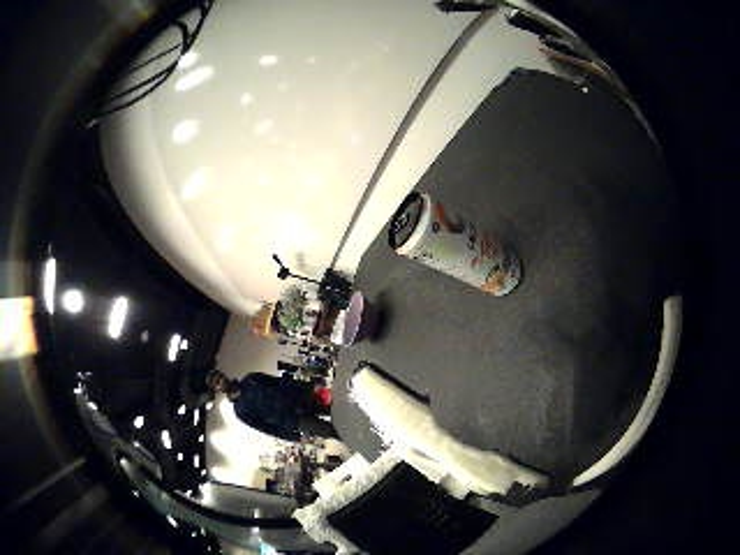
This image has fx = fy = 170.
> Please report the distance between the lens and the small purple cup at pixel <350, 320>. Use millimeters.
597 millimeters
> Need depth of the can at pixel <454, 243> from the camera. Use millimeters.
135 millimeters
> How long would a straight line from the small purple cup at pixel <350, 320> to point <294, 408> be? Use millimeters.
1279 millimeters
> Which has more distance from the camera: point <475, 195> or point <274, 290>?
Point <274, 290>
